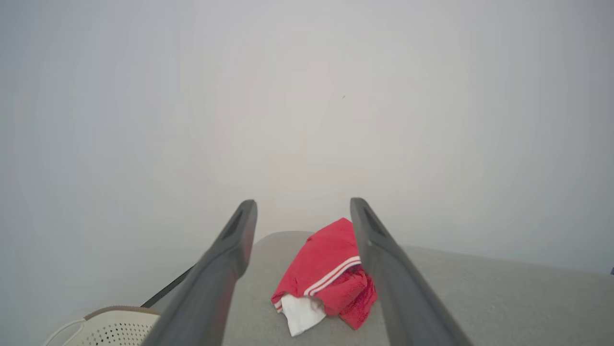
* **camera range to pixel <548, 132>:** 54 centimeters
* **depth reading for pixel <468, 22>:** 52 centimeters
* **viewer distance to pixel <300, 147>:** 63 centimeters
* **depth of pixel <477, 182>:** 61 centimeters
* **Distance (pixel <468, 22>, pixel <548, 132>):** 32 centimeters
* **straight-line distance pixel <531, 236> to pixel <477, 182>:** 21 centimeters
